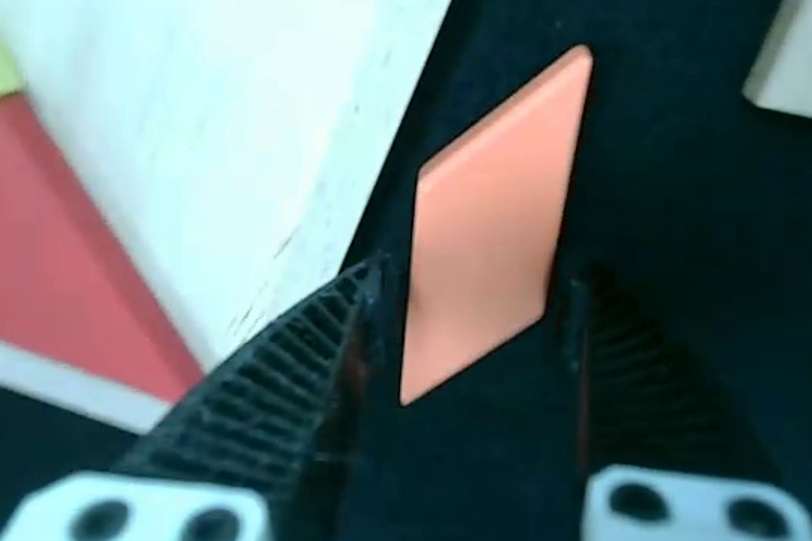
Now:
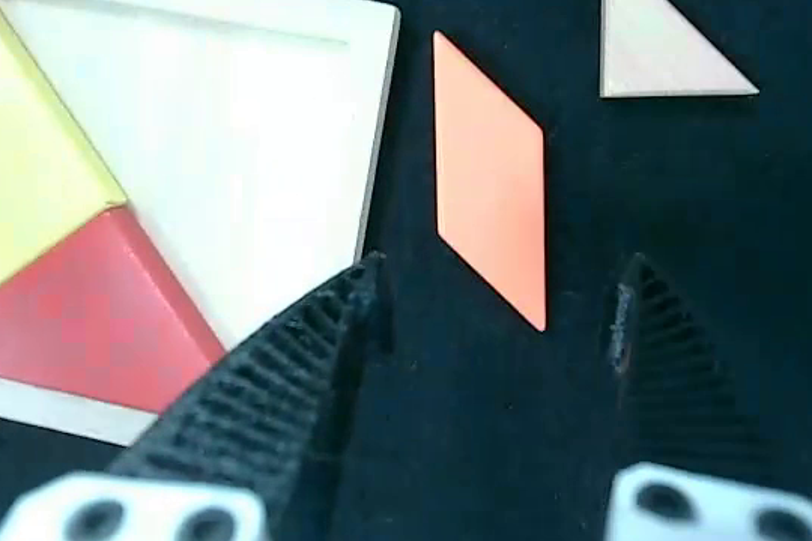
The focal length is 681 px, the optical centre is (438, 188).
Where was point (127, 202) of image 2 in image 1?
[23, 89]
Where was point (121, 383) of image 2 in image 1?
[12, 320]
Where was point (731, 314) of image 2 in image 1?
[789, 372]
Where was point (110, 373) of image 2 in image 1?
out of view
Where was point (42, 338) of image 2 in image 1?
out of view
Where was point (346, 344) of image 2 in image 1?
on the gripper
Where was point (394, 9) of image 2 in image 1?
out of view
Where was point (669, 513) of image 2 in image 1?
on the gripper
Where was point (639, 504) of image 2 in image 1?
on the gripper
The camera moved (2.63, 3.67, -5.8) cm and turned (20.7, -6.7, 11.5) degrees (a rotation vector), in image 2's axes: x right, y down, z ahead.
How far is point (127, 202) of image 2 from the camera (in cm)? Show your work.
Match in image 1: (23, 89)
Lens distortion: small
Without the rotation = (23, 89) rotated by (-20.7, 6.7, -11.5) degrees = (127, 411)
Parallax in y = 411 − 202 = 209 px
Pixels from centre = 411 − 188 = 223 px
Depth = (focal length × move down − pixels from centre × move ahead) / parallax = (681 × 3.67 − 223 × (-5.8)) / 209 = (2499.27 − (-1293.4)) / 209 = 3792.67 / 209 = 18.1 cm
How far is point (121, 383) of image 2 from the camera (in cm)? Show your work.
Match in image 1: (12, 320)
Lens distortion: small
Without the rotation = (12, 320) rotated by (-20.7, 6.7, -11.5) degrees = (118, 677)
Parallax in y = 677 − 383 = 294 px
Pixels from centre = 677 − 188 = 489 px
Depth = (focal length × move down − pixels from centre × move ahead) / parallax = (681 × 3.67 − 489 × (-5.8)) / 294 = (2499.27 − (-2836.2)) / 294 = 5335.47 / 294 = 18.1 cm
